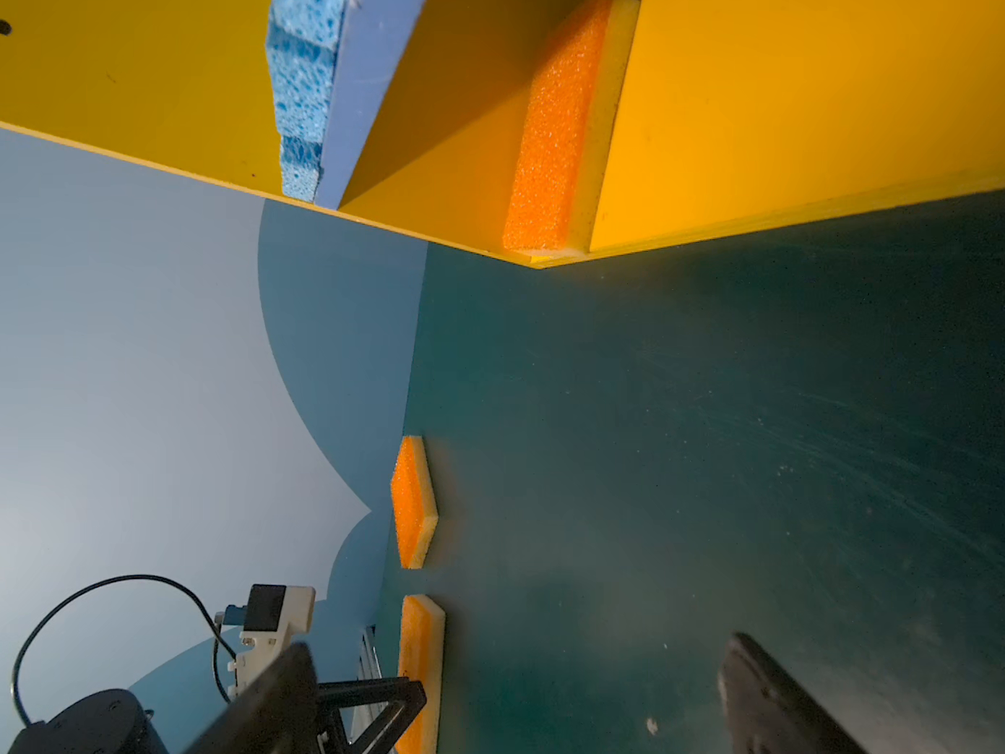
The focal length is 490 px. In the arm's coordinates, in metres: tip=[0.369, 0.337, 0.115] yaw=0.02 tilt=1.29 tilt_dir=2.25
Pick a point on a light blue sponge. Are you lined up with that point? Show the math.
Light blue sponge: at (303, 64)
Spot straight below the gripper: (831, 644)
Gap right in the image ~ -0.001 m
Gap up in the image ~ 0.128 m
Image right, in the arm's axes = (cos(yaw), sin(yaw)) = (cos(0.02), sin(0.02)) = (1.000, 0.020)
Image up, in the arm's axes = (-sin(yaw), cos(yaw)) = (-0.020, 1.000)
Move = gap right * image right + gap up * image up = -0.001 * (1.000, 0.020) + 0.128 * (-0.020, 1.000) = (-0.004, 0.128) m
Target = tip + move = (0.369, 0.337) + (-0.004, 0.128) = (0.365, 0.465) m
Length of the move = sqrt((-0.004)**2 + 0.128**2) = 0.128 m
Lined up (within 0.02 m)? 0.128 >= 0.02, so no
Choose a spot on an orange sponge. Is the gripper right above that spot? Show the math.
Orange sponge: at (578, 82)
Spot straight below the gripper: (831, 644)
Gap right in the image ~ -0.041 m
Gap up in the image ~ 0.237 m
Image right, in the arm's axes = (cos(yaw), sin(yaw)) = (cos(0.02), sin(0.02)) = (1.000, 0.020)
Image up, in the arm's axes = (-sin(yaw), cos(yaw)) = (-0.020, 1.000)
Move = gap right * image right + gap up * image up = -0.041 * (1.000, 0.020) + 0.237 * (-0.020, 1.000) = (-0.046, 0.236) m
Target = tip + move = (0.369, 0.337) + (-0.046, 0.236) = (0.323, 0.573) m
Length of the move = sqrt((-0.046)**2 + 0.236**2) = 0.240 m
Lined up (within 0.02 m)? 0.240 >= 0.02, so no
